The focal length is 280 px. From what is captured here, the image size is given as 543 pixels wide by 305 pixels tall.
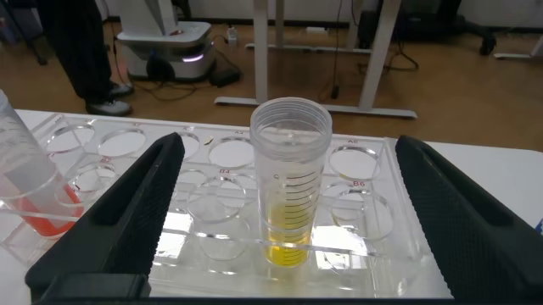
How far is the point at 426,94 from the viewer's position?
1790 millimetres

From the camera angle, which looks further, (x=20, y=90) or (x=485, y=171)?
(x=20, y=90)

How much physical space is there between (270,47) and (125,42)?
1.166 meters

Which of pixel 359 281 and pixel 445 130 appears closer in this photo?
pixel 359 281

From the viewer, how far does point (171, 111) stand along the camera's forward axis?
1.648 m

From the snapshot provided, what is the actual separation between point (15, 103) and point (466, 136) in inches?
106.17

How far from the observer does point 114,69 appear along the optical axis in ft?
6.875

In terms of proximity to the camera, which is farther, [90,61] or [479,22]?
[479,22]

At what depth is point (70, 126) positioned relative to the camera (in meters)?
0.193

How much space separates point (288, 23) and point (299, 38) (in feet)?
1.607

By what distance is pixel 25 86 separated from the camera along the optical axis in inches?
75.12

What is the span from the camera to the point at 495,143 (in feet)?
4.616

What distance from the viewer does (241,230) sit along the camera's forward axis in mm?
174

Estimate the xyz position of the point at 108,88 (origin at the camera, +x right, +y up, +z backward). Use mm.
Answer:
(-945, 393, -1601)

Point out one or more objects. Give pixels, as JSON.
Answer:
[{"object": "tube", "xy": [292, 182]}]

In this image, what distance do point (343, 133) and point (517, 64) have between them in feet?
5.794

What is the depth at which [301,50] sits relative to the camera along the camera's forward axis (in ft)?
7.802

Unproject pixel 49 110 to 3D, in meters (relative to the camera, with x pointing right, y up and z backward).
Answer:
(-1.353, 0.277, -1.676)
